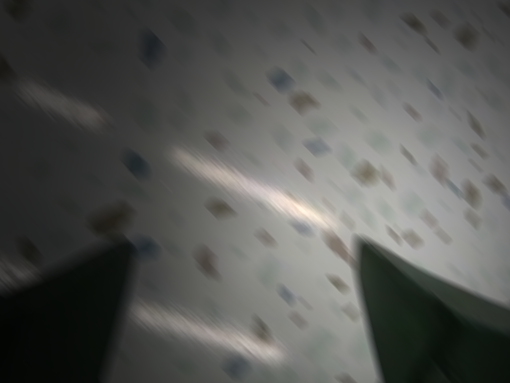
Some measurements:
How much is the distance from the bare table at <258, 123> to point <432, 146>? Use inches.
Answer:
6 inches
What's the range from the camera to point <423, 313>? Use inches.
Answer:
3 inches
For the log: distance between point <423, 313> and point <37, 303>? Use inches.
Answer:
3 inches
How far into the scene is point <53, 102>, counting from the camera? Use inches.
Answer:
9 inches
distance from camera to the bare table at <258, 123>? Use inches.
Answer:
10 inches
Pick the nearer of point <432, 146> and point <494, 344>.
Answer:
point <494, 344>
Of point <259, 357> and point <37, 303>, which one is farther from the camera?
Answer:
point <259, 357>
